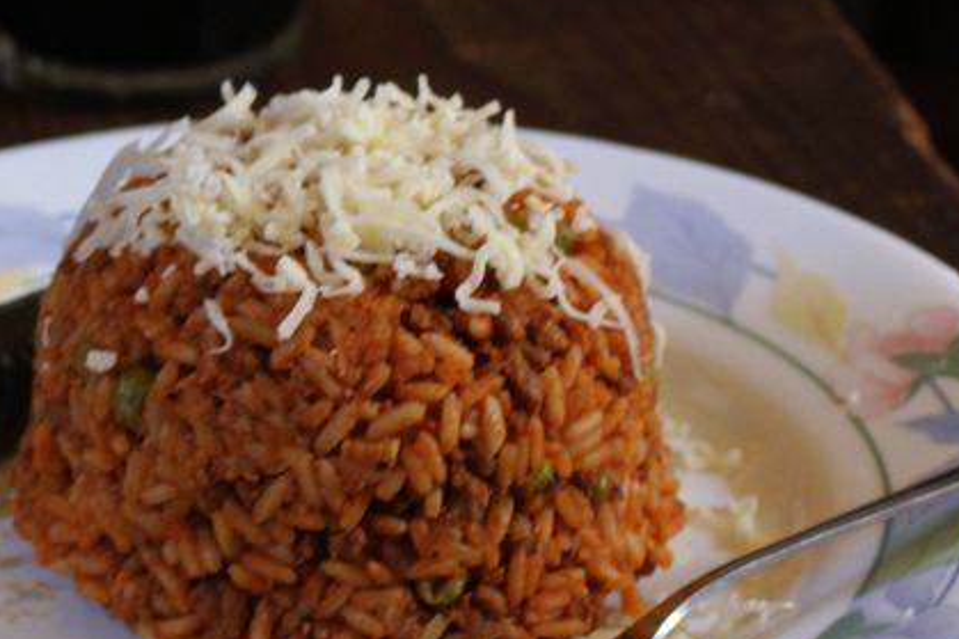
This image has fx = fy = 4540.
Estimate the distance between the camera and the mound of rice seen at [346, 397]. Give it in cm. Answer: 64cm
